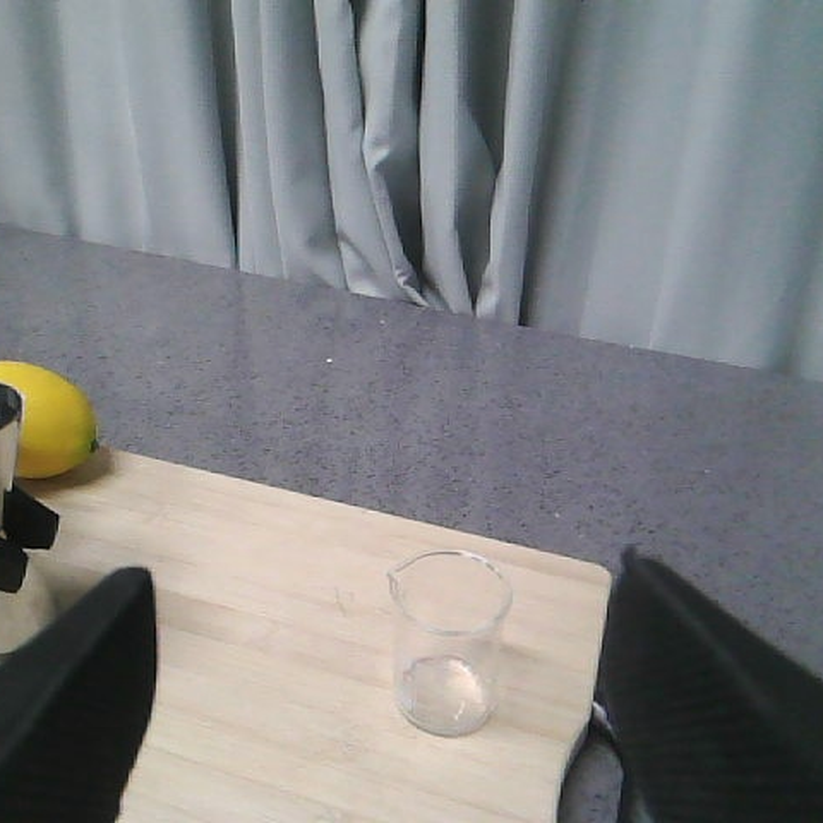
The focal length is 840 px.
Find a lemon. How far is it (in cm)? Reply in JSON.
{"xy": [59, 419], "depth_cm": 45.8}
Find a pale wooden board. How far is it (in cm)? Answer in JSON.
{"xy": [276, 724], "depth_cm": 34.7}
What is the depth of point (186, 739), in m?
0.338
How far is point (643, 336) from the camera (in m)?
0.715
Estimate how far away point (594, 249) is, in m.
0.712
